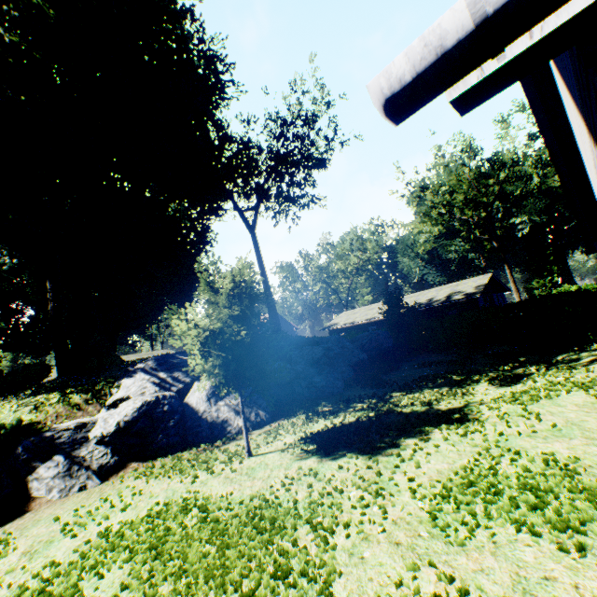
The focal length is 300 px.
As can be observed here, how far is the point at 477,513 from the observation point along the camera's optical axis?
11.4 ft

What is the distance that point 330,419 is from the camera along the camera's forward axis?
916 centimetres

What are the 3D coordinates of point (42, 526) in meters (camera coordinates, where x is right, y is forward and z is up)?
(-4.89, 5.70, -4.35)

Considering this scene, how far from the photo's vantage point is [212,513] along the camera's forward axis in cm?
477

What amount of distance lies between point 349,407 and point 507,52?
402 inches

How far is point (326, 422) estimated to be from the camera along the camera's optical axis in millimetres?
8953

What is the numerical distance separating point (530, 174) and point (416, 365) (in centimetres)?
3273

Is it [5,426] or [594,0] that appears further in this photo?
[5,426]

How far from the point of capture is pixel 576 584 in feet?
7.89

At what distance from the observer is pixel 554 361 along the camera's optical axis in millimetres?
10078

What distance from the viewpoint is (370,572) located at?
3.10 metres

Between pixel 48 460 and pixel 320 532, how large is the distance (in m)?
7.57

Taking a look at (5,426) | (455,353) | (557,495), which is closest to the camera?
(557,495)

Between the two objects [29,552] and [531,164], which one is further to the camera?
[531,164]

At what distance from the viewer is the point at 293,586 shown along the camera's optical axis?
3102 mm

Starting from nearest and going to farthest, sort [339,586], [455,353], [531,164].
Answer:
[339,586] < [455,353] < [531,164]

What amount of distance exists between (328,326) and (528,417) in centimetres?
3778

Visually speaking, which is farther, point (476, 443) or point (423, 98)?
point (476, 443)

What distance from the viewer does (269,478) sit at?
5820mm

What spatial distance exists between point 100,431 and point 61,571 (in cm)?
506

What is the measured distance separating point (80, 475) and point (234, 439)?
383 cm

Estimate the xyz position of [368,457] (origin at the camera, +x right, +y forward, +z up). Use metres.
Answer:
(1.37, 5.81, -3.09)

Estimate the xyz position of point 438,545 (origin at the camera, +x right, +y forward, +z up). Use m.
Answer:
(1.53, 3.25, -2.69)
